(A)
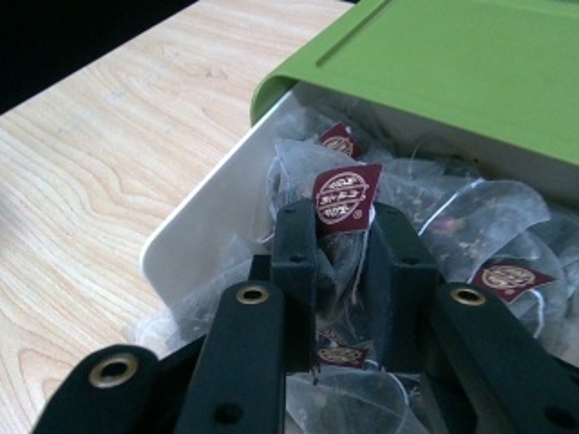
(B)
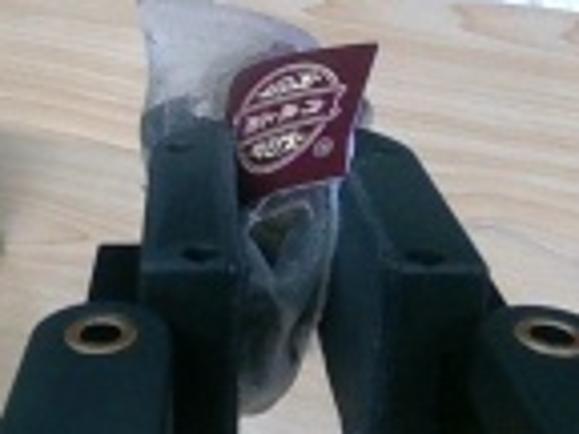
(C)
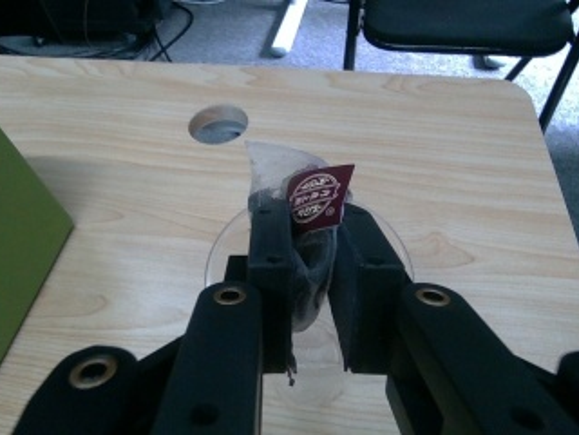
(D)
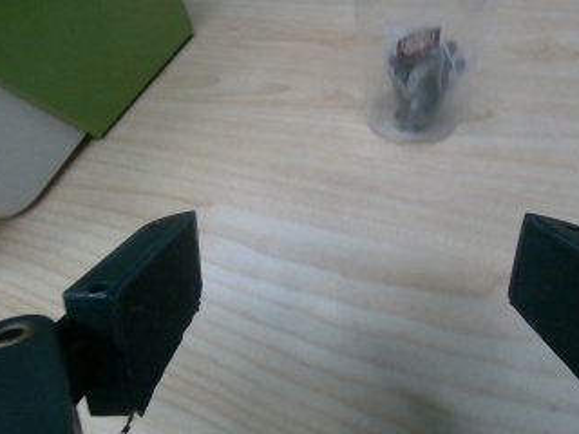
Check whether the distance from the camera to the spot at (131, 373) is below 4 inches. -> yep
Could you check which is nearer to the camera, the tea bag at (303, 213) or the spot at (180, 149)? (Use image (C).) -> the tea bag at (303, 213)
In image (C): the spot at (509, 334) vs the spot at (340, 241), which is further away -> the spot at (509, 334)
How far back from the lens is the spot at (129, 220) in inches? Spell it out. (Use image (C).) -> ten inches
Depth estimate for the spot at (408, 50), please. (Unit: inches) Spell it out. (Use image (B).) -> sixteen inches
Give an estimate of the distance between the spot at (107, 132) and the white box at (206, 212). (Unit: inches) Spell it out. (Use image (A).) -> ten inches
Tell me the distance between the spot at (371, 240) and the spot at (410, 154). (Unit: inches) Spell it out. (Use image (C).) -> nine inches
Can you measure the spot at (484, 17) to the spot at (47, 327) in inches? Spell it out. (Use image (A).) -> twelve inches
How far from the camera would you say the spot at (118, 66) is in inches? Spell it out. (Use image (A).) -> seventeen inches
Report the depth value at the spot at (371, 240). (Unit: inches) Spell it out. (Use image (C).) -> three inches
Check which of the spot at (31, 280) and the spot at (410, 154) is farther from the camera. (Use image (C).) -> the spot at (410, 154)
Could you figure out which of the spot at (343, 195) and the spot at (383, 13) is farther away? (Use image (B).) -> the spot at (383, 13)
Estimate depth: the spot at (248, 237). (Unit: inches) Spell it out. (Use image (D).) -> seven inches
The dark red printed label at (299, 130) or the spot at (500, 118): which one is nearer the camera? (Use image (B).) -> the dark red printed label at (299, 130)
